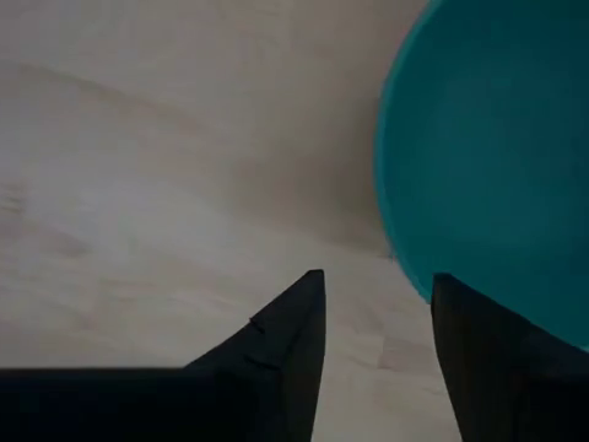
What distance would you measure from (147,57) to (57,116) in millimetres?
52

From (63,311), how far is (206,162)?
0.361 feet

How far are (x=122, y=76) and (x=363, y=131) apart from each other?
0.393 feet

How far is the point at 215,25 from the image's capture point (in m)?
0.19

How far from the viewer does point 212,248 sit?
0.699 feet

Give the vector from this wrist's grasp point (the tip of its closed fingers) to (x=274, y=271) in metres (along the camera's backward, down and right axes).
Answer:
(-0.107, 0.008, -0.032)

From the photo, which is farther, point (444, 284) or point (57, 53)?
point (57, 53)

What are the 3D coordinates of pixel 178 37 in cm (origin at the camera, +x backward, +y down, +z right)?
(-19.5, -8.7, -5.4)

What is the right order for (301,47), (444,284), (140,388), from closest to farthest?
(140,388), (444,284), (301,47)

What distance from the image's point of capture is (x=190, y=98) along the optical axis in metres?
0.20

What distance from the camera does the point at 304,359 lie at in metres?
0.08

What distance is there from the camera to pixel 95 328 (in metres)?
0.22

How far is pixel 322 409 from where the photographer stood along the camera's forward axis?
0.750ft

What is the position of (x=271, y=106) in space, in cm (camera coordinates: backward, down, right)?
(-19.9, -5.7, -1.1)

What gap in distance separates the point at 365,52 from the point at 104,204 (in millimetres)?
151

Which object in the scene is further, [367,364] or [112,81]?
[367,364]

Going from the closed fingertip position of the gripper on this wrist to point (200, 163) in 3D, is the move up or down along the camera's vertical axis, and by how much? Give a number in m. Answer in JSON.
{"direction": "up", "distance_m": 0.047}

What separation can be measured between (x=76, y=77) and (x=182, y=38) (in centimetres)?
5.4

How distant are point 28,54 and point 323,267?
173mm

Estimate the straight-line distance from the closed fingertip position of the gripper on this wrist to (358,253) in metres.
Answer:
0.10

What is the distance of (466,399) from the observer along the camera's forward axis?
0.253 ft

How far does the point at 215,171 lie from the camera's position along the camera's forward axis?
0.675 ft

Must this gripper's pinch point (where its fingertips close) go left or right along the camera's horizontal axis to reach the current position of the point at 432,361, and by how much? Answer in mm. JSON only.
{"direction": "right", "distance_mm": 58}

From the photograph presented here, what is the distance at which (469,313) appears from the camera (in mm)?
75

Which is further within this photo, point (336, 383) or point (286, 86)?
point (336, 383)

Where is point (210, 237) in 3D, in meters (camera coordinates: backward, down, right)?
(-0.212, 0.009, -0.043)

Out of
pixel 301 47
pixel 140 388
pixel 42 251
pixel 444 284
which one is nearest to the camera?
pixel 140 388
